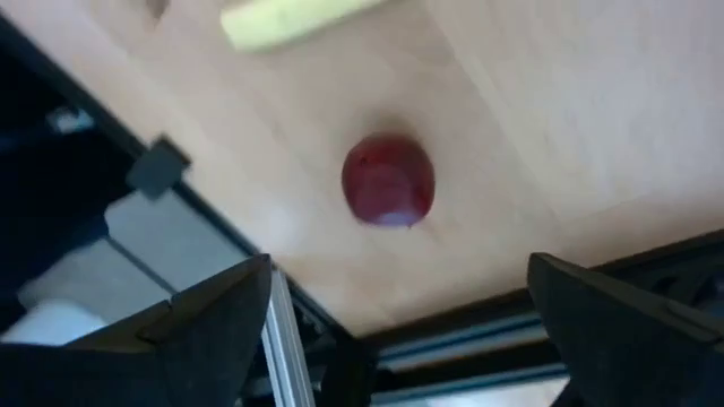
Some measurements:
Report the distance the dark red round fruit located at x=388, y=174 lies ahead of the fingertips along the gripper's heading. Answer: About 6.2 cm.
